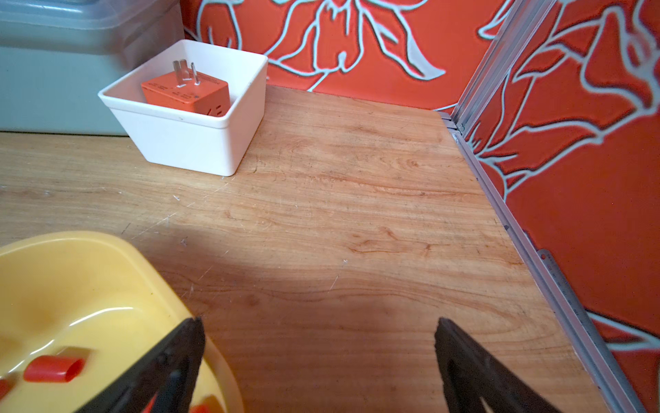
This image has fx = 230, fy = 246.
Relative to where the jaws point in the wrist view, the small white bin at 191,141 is 0.038 m up.
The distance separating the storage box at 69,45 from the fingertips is 0.329 m.
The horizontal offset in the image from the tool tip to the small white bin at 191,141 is 0.127 m to the left.
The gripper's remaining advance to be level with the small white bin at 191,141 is 0.157 m.
